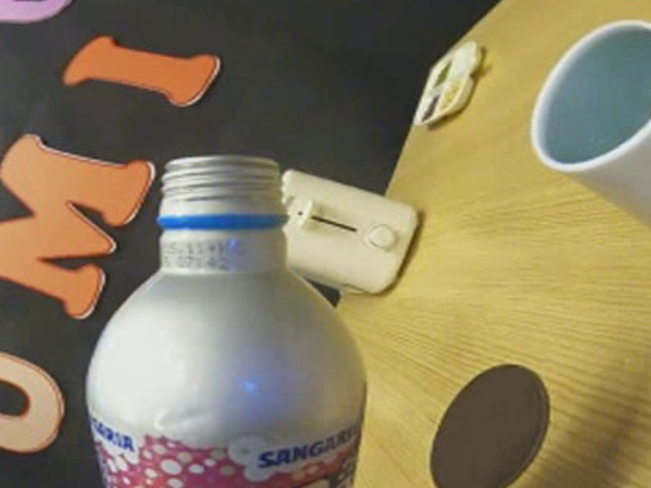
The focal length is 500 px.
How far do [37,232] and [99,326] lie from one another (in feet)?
0.706

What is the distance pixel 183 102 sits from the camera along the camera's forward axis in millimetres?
763

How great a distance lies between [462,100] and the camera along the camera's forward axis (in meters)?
0.475

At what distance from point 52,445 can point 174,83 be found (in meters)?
0.788

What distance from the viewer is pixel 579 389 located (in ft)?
0.643

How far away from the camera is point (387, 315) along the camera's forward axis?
0.476 metres

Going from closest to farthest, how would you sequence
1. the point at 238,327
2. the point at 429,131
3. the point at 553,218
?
the point at 238,327
the point at 553,218
the point at 429,131

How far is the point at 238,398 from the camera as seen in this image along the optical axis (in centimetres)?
8.6

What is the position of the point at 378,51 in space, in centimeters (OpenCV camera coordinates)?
(10.4, -37.3, 79.1)

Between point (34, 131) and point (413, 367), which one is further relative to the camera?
point (34, 131)

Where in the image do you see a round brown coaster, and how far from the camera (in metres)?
(489,431), 0.244 metres

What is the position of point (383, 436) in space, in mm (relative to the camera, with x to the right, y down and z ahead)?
(51, 169, 366)

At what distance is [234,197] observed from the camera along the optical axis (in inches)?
3.95

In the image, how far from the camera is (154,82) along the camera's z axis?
2.479 ft

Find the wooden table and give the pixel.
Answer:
(647, 448)

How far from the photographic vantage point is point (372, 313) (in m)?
0.519

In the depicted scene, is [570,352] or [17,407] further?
[17,407]

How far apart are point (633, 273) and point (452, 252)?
0.204 m

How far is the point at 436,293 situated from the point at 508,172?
0.123 m

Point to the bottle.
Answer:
(226,433)
